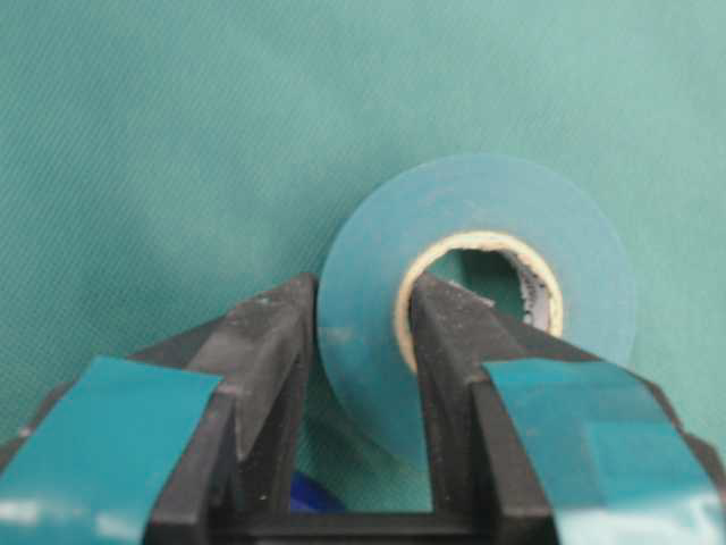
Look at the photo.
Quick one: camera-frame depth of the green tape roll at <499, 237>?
5.8 inches.
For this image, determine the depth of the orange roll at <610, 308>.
I can't find the orange roll in this picture.
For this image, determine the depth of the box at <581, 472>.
I can't tell, because I don't see any box.
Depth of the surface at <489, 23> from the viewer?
6.9 inches.
